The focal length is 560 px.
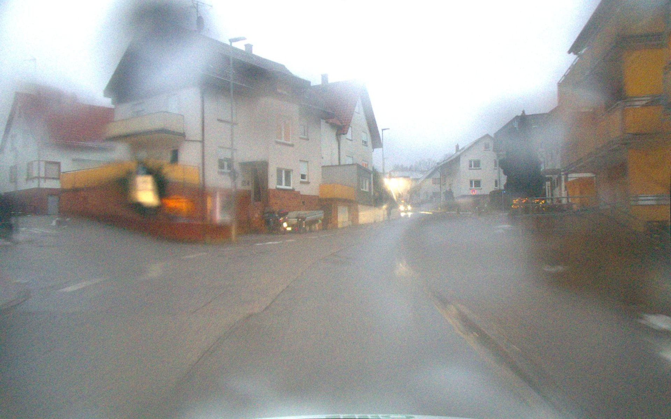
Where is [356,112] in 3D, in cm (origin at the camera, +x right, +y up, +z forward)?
(146, 859, 5455)

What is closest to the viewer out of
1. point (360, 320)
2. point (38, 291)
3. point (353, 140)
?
point (360, 320)

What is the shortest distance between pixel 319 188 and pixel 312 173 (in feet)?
3.79

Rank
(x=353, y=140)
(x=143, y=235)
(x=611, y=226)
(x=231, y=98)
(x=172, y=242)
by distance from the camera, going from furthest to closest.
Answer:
(x=353, y=140) → (x=231, y=98) → (x=143, y=235) → (x=172, y=242) → (x=611, y=226)

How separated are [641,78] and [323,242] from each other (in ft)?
38.0

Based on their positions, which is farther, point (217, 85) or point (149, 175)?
point (217, 85)

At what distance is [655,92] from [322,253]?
10844 millimetres

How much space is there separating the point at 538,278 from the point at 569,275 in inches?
21.5

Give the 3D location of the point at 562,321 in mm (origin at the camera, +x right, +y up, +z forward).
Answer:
(2708, -1340, 6904)

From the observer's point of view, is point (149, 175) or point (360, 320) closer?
point (360, 320)

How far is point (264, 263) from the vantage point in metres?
14.3

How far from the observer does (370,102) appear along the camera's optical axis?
55875mm

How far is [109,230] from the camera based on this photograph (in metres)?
25.0

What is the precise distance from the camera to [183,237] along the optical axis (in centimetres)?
2171

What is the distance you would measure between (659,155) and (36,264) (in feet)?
55.7

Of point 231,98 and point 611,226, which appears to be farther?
point 231,98

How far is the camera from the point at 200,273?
12408 mm

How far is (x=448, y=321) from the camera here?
756 cm

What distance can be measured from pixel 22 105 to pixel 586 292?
5080cm

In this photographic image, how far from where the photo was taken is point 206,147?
30711mm

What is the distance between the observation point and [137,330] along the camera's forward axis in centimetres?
696

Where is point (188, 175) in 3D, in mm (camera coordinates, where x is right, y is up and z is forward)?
(-8042, 1513, 29680)

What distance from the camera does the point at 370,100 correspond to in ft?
183
